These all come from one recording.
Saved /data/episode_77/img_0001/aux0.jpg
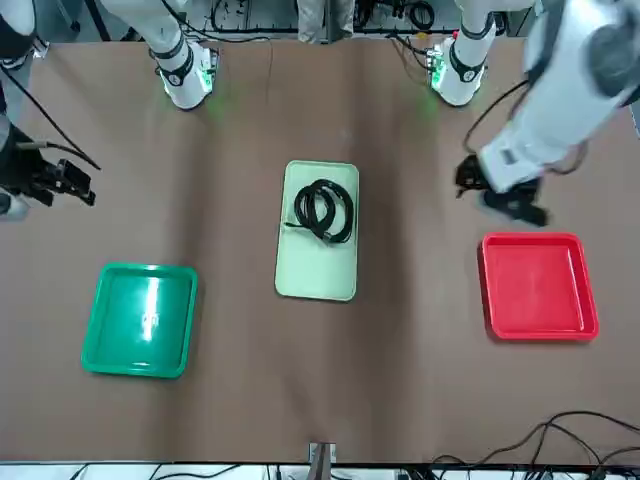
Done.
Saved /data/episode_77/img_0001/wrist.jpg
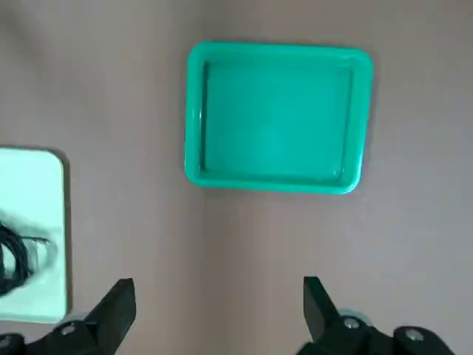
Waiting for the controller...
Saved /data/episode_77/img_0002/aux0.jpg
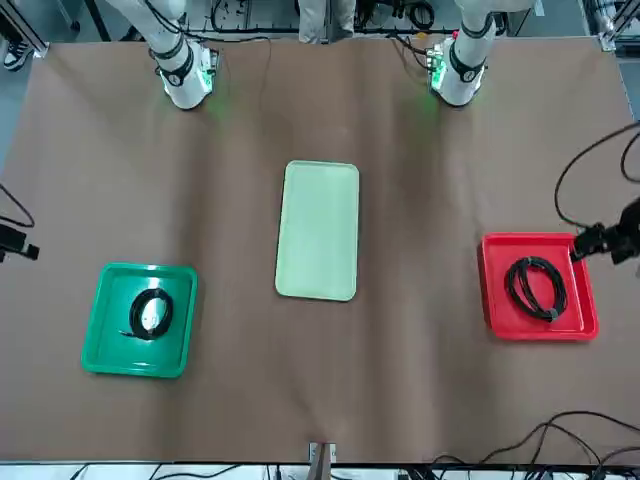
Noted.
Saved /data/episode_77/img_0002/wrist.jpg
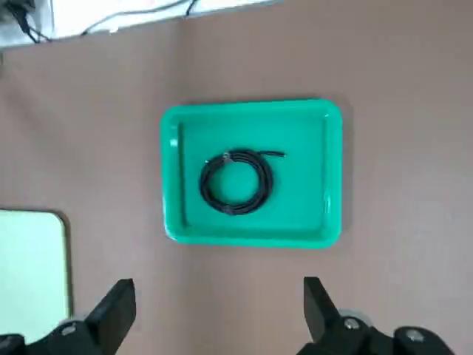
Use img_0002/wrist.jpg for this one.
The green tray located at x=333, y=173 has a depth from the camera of 51 cm.
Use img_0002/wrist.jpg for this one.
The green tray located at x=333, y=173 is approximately 34 cm in width.
